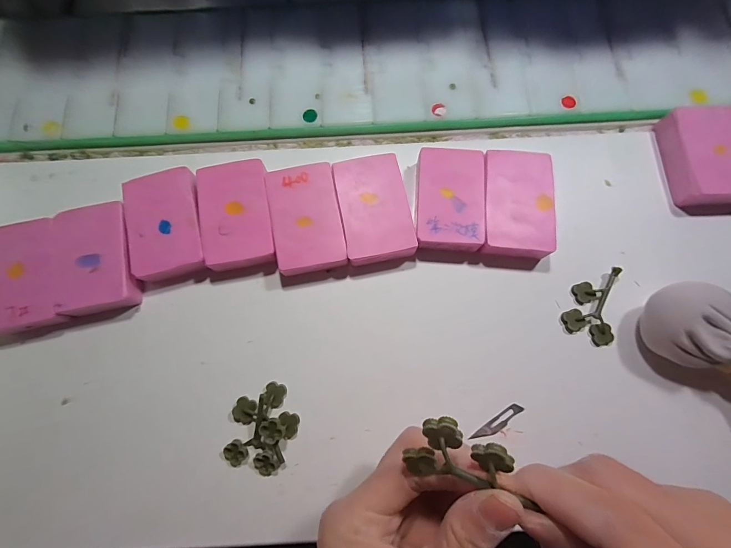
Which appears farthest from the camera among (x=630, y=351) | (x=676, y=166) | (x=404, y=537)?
(x=676, y=166)

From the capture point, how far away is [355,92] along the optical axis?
255 mm

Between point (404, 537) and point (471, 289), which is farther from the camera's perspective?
point (471, 289)

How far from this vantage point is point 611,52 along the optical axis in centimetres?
26.1

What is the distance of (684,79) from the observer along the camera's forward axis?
0.844 feet

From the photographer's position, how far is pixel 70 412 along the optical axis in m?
0.212

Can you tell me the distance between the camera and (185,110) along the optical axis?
252mm

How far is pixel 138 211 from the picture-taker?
22.3 cm

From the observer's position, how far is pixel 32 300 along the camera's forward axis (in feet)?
0.680

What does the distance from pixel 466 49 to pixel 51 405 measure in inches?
14.81

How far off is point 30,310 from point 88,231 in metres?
0.057

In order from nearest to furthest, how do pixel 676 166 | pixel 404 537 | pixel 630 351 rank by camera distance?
pixel 404 537, pixel 630 351, pixel 676 166

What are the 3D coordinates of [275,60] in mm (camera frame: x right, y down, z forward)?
(-69, -165, 262)

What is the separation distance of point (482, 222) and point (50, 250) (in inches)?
10.86

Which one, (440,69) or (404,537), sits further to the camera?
(440,69)

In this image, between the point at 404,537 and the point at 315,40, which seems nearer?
the point at 404,537

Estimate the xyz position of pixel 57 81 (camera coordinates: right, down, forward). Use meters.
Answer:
(-0.232, -0.144, 0.256)

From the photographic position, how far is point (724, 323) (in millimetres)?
184

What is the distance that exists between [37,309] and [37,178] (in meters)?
0.107

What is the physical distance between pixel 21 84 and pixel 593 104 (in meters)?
0.430

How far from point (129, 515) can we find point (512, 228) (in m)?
0.292

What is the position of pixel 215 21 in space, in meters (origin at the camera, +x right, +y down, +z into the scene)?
(-0.120, -0.201, 0.272)

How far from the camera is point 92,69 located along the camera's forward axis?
26.0cm
